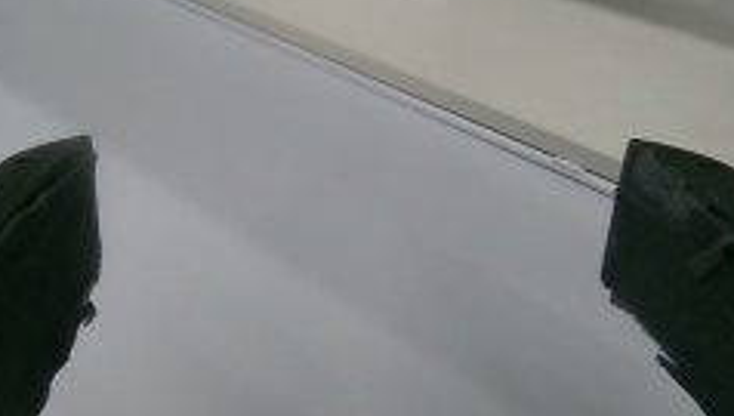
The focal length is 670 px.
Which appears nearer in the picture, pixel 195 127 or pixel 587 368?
pixel 587 368

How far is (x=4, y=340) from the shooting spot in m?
0.066

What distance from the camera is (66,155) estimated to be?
0.082 m

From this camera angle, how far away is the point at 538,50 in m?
0.256

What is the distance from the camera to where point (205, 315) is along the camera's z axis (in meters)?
0.198

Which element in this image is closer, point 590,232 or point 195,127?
point 590,232

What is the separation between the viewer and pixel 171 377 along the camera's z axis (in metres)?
0.185

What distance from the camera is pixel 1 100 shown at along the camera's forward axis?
0.852 ft

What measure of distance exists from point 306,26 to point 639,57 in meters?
0.126

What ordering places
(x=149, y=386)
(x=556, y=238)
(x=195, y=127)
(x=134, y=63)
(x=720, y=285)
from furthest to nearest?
1. (x=134, y=63)
2. (x=195, y=127)
3. (x=556, y=238)
4. (x=149, y=386)
5. (x=720, y=285)

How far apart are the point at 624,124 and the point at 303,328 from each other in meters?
0.125

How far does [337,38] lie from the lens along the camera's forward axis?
263 mm

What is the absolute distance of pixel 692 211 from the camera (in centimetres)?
8.4

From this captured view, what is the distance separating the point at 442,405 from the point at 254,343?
0.176 ft

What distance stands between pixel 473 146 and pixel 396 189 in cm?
3.4

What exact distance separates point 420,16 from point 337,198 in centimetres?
9.2

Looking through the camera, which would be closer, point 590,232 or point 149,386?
point 149,386

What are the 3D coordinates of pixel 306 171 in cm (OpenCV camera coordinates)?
(-2.2, -1.3, 23.5)

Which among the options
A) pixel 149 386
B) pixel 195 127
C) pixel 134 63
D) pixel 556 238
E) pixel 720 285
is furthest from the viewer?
pixel 134 63

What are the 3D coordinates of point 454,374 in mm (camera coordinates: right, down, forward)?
(23, 44, 188)

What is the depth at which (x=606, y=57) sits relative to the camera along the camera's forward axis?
25.3 centimetres

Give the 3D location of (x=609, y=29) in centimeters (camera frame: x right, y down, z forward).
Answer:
(9.2, -6.9, 26.4)

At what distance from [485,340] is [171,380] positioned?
0.088 m
